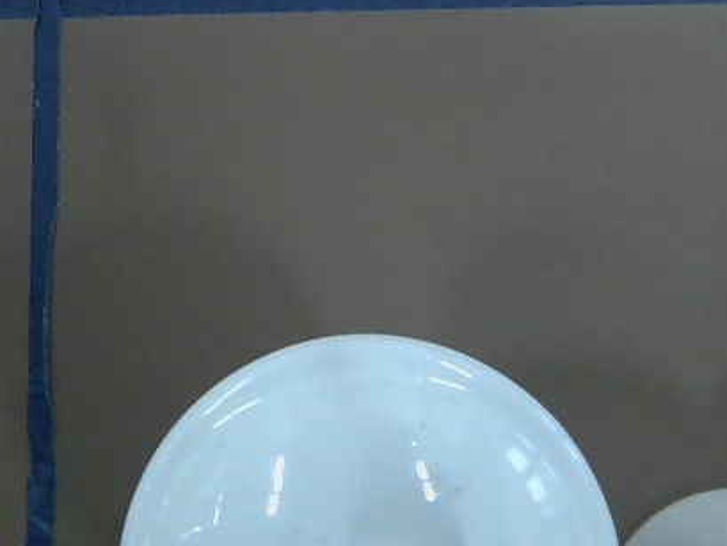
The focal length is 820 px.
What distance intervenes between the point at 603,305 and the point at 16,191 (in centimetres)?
20.2

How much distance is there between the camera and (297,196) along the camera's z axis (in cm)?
27.9

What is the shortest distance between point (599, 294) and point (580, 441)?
4.9 cm

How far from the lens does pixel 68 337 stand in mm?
271

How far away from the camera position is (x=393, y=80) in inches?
11.22

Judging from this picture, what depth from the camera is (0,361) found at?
0.269m

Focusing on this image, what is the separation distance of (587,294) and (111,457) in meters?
0.167

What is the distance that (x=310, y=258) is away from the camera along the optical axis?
0.912 ft

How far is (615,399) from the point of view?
0.282 m

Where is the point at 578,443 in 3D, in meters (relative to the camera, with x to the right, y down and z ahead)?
(0.070, 0.056, 0.279)

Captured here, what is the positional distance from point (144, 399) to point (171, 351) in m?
0.018

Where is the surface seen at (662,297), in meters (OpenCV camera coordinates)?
(0.101, 0.008, 0.286)

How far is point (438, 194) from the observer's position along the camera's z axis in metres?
0.283

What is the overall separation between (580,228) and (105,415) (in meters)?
0.171

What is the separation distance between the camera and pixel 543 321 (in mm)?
282

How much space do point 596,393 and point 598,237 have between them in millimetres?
52

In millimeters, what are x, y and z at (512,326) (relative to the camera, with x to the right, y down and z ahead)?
(50, 18, 281)

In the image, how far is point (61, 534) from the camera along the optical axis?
0.879 ft
